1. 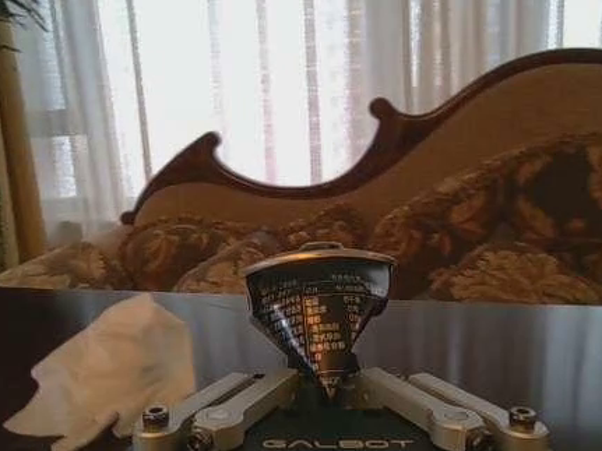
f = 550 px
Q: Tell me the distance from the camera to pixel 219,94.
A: 7.8 ft
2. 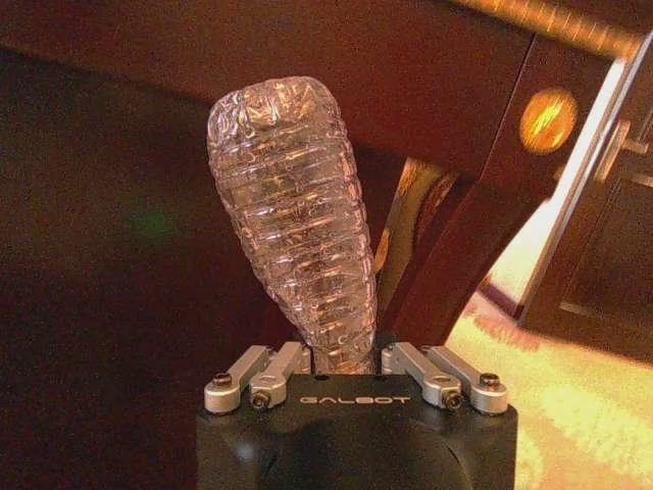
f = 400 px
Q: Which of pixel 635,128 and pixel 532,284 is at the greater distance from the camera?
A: Pixel 532,284
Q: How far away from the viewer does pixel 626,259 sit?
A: 5.9 ft
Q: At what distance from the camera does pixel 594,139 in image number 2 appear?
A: 5.8 ft
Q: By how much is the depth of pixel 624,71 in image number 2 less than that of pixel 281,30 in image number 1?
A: 2.0 ft
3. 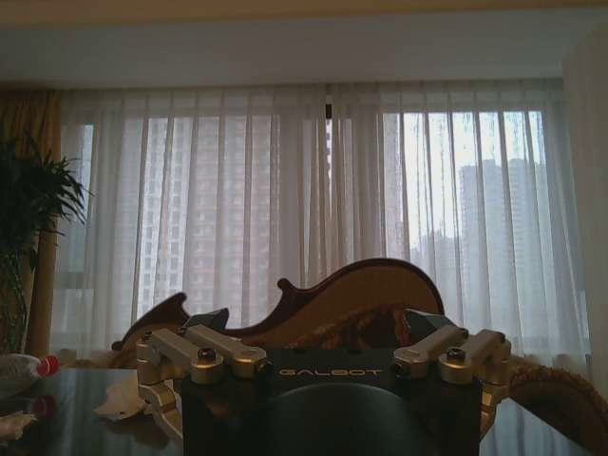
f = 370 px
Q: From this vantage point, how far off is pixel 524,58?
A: 7.2 ft
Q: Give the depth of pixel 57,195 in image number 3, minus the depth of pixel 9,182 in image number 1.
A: -1.3 ft
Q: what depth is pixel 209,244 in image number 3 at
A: 8.6 ft
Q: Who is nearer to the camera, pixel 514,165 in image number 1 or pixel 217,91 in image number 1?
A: Pixel 514,165 in image number 1
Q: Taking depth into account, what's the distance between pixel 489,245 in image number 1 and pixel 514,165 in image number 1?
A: 0.7 ft
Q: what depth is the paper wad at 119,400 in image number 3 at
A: 1.6 ft
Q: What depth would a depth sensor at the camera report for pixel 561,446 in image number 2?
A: 3.6 ft
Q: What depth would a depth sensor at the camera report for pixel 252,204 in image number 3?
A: 8.7 ft
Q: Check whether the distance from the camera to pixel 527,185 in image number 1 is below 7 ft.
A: Yes
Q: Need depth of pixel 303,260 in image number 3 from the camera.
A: 8.5 ft
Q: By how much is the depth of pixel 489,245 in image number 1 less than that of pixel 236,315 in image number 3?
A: 3.8 ft
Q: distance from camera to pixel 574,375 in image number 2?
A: 5.2 ft
